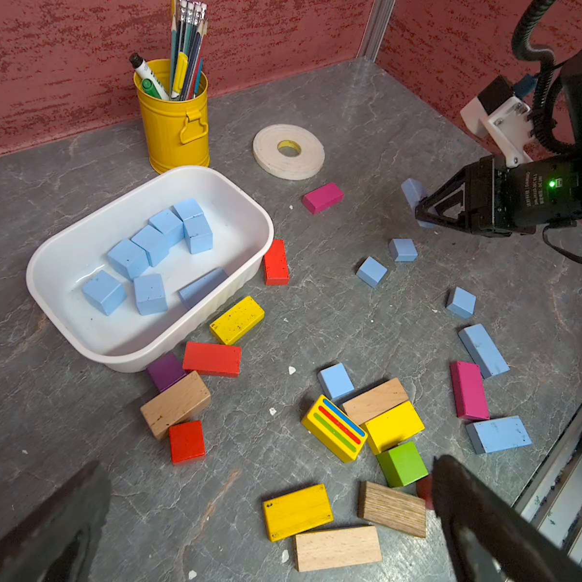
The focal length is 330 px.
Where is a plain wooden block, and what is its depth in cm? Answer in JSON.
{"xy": [334, 548], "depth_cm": 28.4}
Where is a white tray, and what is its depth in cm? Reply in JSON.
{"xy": [124, 340], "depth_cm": 36.0}
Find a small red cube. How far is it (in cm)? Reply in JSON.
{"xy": [188, 449], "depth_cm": 29.3}
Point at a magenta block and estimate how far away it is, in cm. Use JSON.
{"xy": [466, 372], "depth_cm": 38.3}
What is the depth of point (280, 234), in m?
0.470
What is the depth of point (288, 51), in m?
0.668
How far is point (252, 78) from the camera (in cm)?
66.2
